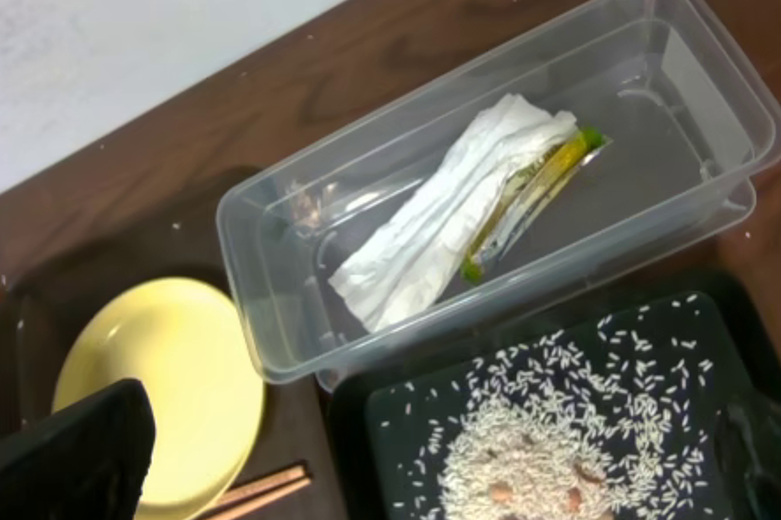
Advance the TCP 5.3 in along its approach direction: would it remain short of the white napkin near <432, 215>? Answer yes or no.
yes
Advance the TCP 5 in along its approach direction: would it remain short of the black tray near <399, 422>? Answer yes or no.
yes
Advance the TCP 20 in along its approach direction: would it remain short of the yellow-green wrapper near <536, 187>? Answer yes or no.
no
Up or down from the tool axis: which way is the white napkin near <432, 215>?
down
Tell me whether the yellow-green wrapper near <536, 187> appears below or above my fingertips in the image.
above
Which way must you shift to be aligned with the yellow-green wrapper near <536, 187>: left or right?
right
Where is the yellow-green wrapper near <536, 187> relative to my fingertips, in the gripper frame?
right 7.2 cm, down 6.8 cm, forward 29.2 cm
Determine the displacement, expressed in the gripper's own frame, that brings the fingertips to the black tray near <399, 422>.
left 2.1 cm, down 22.1 cm, forward 23.4 cm
